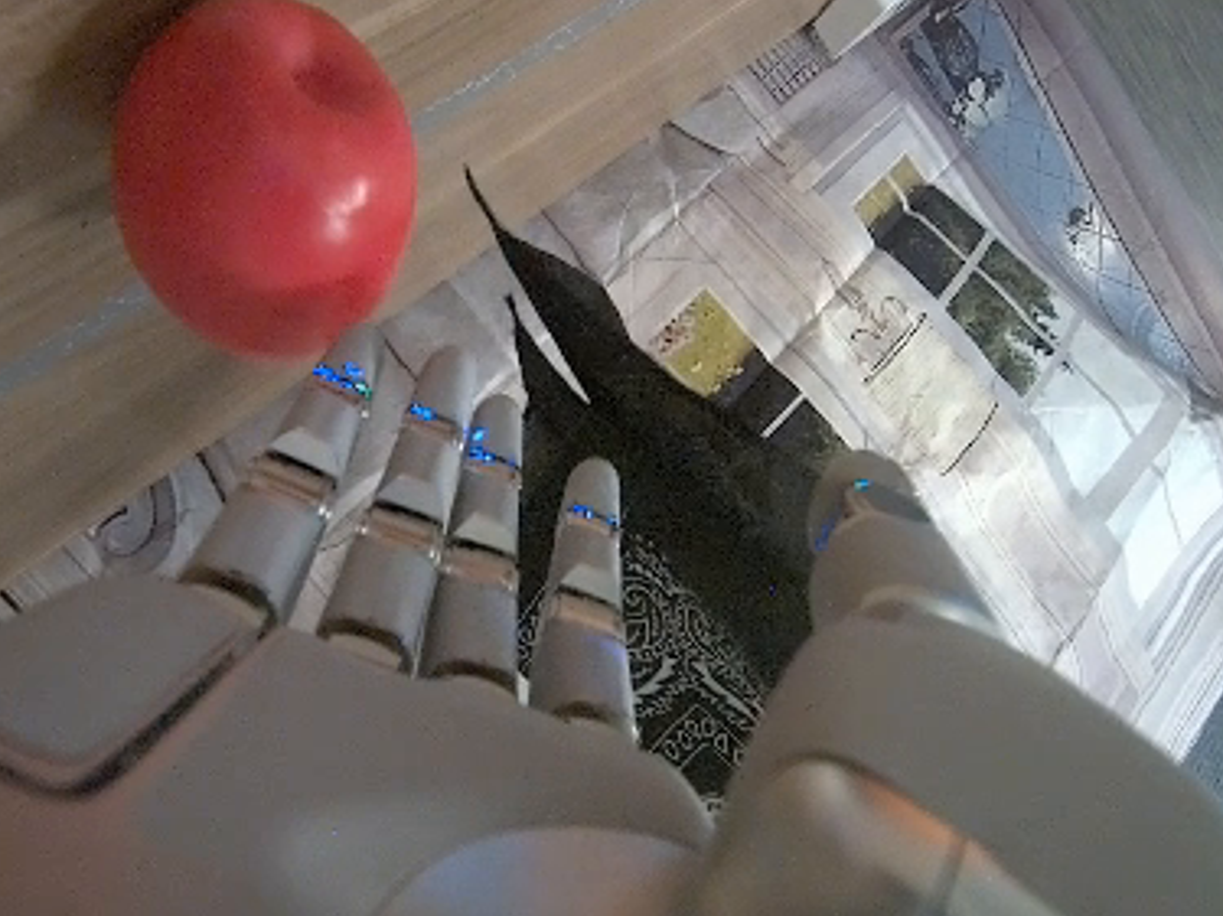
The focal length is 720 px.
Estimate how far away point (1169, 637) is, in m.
0.779
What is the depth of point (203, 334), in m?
0.188
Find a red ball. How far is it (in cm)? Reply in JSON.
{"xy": [265, 167], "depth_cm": 16.0}
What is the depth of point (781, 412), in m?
0.648
